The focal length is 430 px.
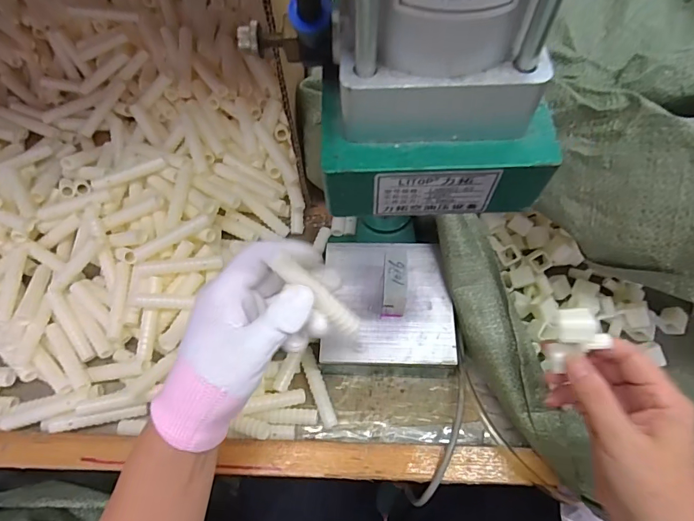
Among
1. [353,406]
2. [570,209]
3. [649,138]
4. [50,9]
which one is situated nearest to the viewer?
[649,138]

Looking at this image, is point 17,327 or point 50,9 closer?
point 17,327

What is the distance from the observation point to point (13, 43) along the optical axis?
1.802ft

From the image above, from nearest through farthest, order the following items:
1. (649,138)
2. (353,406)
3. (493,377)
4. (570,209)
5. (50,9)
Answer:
(649,138) → (570,209) → (493,377) → (353,406) → (50,9)

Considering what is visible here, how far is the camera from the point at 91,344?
422mm

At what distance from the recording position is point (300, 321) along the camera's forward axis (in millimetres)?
264

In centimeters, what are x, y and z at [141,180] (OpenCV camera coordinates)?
(-23.0, -8.9, 47.4)

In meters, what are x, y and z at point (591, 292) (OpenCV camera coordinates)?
(0.235, 0.031, 0.410)

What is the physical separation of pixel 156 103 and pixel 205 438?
16.22 inches

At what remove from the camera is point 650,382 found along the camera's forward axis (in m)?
0.28

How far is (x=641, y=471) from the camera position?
25.4 cm

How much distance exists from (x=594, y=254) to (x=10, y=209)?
563 millimetres

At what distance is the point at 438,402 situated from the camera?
405 mm

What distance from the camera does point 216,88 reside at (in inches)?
18.90

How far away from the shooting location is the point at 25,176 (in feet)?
1.61

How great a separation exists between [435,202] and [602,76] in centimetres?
29.3

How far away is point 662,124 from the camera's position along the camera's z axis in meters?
0.28

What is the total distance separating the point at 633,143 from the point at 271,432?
1.201 feet

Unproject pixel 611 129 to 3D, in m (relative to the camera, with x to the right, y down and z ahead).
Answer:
(0.189, -0.094, 0.304)

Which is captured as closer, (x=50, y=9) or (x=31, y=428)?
(x=31, y=428)

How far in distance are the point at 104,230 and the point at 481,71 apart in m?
0.43

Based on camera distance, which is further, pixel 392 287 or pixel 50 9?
pixel 50 9

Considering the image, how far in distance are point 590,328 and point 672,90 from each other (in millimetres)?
216
